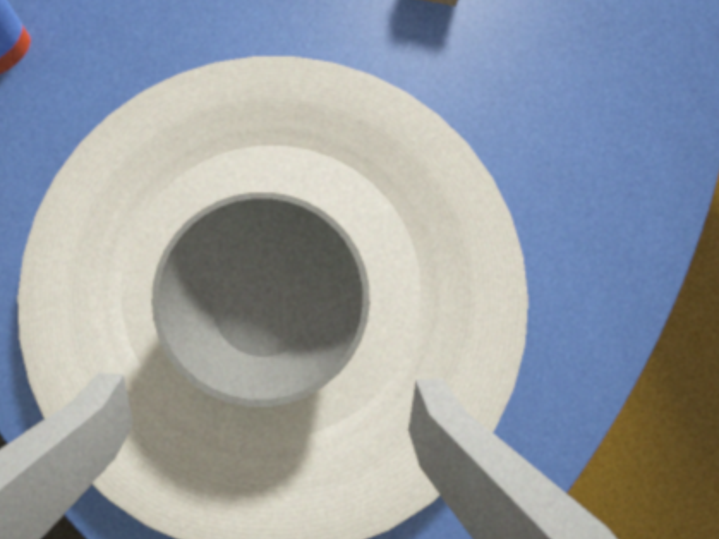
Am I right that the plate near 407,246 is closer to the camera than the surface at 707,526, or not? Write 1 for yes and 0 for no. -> 1
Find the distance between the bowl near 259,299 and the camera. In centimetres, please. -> 20.6 centimetres.
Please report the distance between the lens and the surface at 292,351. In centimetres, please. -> 20.2 centimetres.
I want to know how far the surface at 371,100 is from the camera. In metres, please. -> 0.238 metres.
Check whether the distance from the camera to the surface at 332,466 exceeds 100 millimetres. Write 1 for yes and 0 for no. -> 1
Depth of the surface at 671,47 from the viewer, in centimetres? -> 33.2 centimetres.
